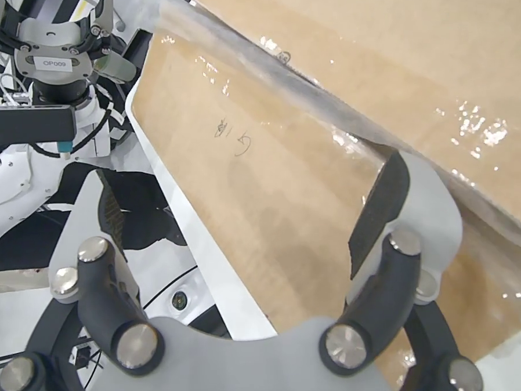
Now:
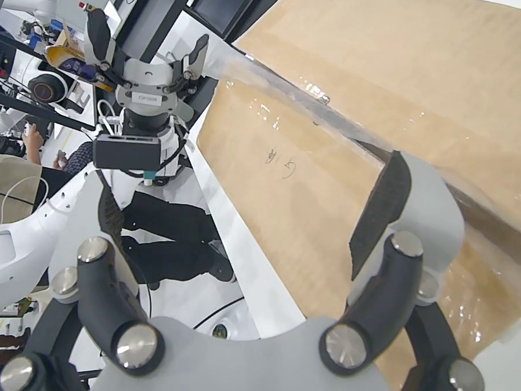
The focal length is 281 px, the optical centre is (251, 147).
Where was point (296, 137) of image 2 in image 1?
[250, 105]
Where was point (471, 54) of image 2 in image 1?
[467, 1]
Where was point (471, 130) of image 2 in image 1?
[468, 100]
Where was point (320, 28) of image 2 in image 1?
out of view
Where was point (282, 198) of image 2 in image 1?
[236, 178]
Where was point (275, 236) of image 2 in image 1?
[229, 223]
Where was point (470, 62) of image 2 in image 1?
[466, 12]
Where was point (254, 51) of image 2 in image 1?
out of view
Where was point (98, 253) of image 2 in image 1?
on the gripper
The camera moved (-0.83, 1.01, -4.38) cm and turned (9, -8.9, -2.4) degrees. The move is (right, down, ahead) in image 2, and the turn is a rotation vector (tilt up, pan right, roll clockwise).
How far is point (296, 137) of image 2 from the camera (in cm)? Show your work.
Same point in image 1: (250, 105)
Lens distortion: small
Corrected for the turn = (250, 105) rotated by (-9, 8.9, 2.4) degrees = (295, 150)
Disparity in y = 150 - 137 = 13 px
Pixels from centre = 150 - 147 = 3 px
Depth = (focal length * move down - pixels from centre * move ahead) / disparity = (281 * 1.01 - 3 * (-4.38)) / 13 = (283.81 - (-13.14)) / 13 = 296.95 / 13 = 22.8 cm
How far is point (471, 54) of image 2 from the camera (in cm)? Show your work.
Same point in image 1: (467, 1)
Lens distortion: too large to triangulate
Depth ≈ 16.2 cm
